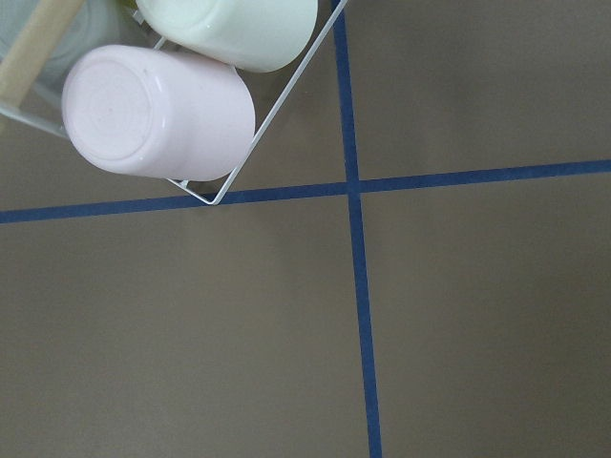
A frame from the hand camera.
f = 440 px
**Question:** What distance separates the spot at pixel (229, 165) from the camera? Reply in plain English.
**Answer:** Close to 26.1 cm.

**Question:** What distance separates the spot at pixel (313, 48) from the camera? Reply in plain English.
**Answer:** Close to 34.8 cm.

**Question:** What distance separates the spot at pixel (148, 179) from the camera? Reply in plain English.
**Answer:** Close to 36.1 cm.

**Question:** What distance separates the spot at pixel (555, 52) from the camera? Reply in plain English.
**Answer:** Close to 34.4 cm.

